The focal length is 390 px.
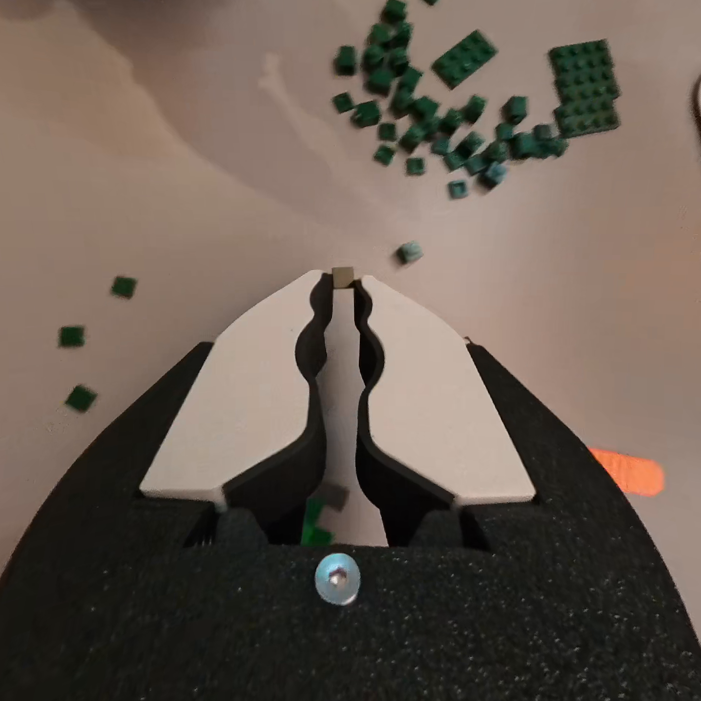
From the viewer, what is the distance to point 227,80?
0.168m

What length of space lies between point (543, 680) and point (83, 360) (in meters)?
0.174

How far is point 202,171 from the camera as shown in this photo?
16.6 centimetres

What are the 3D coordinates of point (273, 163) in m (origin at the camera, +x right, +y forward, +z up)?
(-0.036, 0.170, 0.087)

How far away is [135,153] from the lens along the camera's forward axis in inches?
6.37

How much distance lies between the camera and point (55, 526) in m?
0.061

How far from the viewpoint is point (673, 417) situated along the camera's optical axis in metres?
0.195

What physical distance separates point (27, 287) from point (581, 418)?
247mm

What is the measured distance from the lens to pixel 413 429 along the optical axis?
0.076 m

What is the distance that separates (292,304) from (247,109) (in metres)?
0.121

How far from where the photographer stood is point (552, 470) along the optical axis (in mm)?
70

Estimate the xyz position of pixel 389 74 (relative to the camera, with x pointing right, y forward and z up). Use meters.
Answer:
(0.018, 0.170, 0.130)

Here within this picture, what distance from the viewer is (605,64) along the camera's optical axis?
0.628 feet

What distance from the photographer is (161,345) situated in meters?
0.163

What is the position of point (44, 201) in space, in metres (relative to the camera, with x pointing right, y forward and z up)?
(-0.130, 0.156, 0.064)

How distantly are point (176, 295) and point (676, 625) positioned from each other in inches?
6.66

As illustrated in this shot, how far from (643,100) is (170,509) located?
0.907 feet
